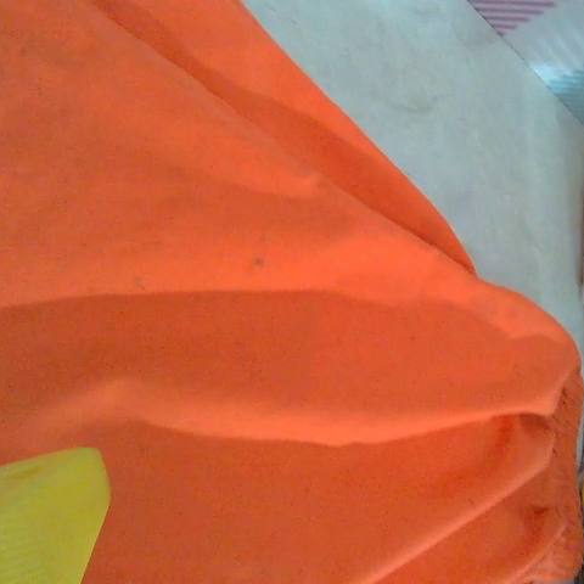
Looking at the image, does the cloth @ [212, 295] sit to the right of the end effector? no
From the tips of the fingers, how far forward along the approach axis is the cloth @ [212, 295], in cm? 13.6 cm
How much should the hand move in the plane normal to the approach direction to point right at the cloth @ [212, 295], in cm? left 6.2 cm, down 2.8 cm
